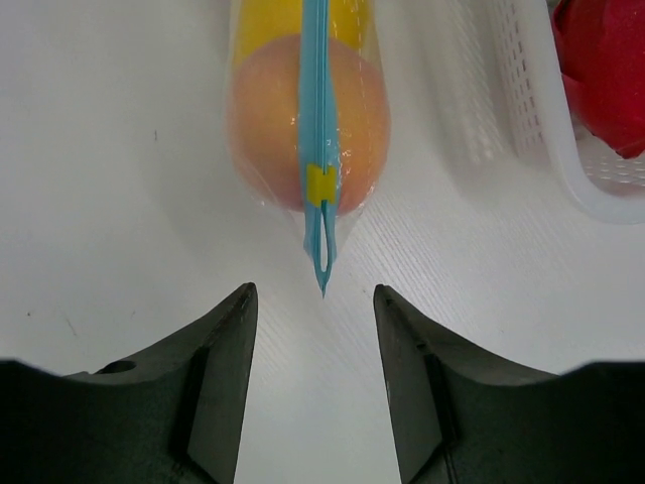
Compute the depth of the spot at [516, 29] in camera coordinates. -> 22.2 centimetres
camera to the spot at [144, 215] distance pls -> 28.0 centimetres
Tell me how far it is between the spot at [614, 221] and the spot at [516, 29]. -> 12.0 centimetres
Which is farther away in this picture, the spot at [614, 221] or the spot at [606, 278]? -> The spot at [606, 278]
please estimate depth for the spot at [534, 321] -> 29.7 centimetres
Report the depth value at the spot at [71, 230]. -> 27.9 centimetres
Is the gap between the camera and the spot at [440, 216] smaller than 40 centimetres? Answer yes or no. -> Yes
